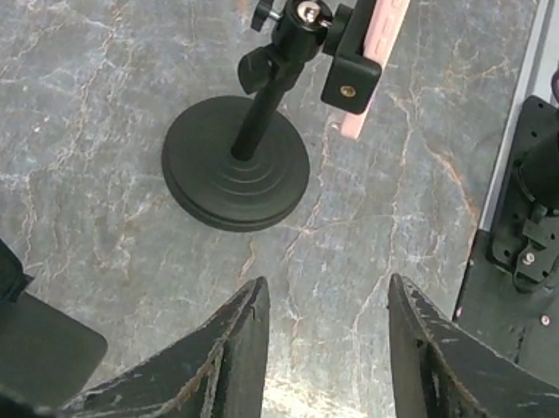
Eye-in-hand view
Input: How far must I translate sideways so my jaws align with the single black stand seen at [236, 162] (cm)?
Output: 7.1 cm left.
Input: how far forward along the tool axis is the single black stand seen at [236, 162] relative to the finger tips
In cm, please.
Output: Around 22.1 cm.
